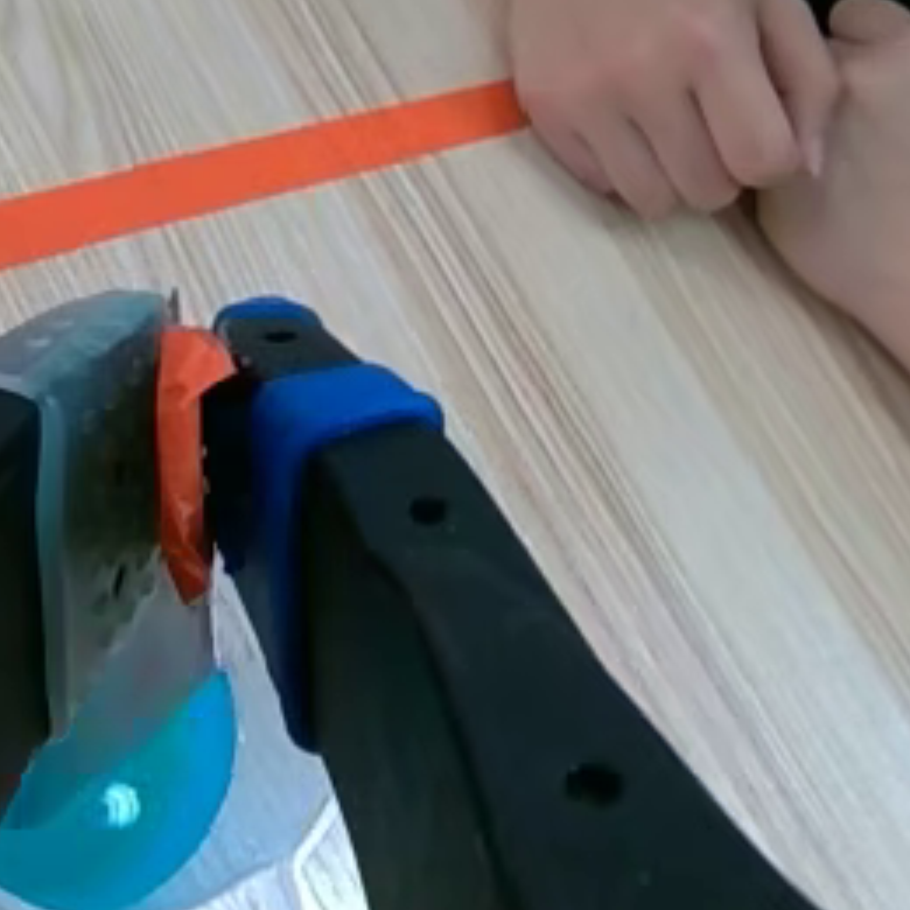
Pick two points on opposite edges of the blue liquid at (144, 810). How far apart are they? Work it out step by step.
Real size ≈ 5.4 cm
Endpoints: (25, 897), (237, 743)
Size in the image = sqrt((237 - 25)^2 + (897 - 743)^2) = 262 px
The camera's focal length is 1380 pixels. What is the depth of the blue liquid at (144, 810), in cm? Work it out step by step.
Distance from the camera = focal length * real size / size in the image = 1380 * 5.4 / 262 = 28.4 cm
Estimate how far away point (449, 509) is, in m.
0.092
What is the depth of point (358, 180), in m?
0.430
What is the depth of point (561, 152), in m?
0.459
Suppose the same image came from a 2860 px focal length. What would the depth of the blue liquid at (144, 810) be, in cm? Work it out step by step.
Distance from the camera = focal length * real size / size in the image = 2860 * 5.4 / 262 = 58.9 cm
